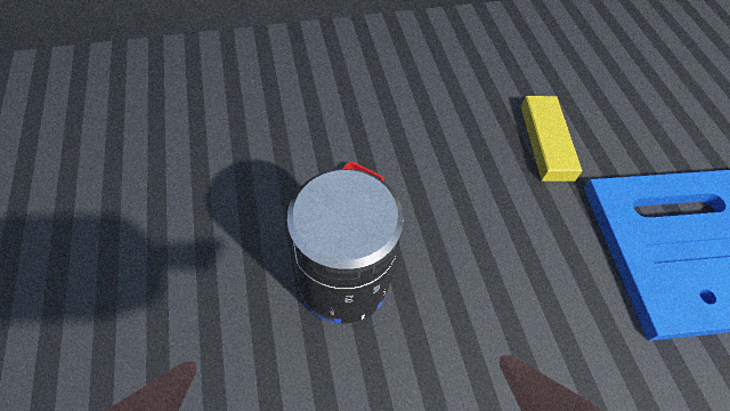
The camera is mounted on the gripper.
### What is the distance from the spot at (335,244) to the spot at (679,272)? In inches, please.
11.9 inches.

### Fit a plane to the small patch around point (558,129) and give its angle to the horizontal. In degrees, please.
0 deg.

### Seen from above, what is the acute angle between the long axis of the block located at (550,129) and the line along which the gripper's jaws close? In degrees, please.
89 deg.

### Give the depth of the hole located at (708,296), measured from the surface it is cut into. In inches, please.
0.4 inches.

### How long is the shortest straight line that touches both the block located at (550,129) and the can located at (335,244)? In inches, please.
7.0 inches.

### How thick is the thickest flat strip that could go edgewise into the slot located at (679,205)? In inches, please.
0.8 inches.

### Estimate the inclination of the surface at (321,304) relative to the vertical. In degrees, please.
0 deg.

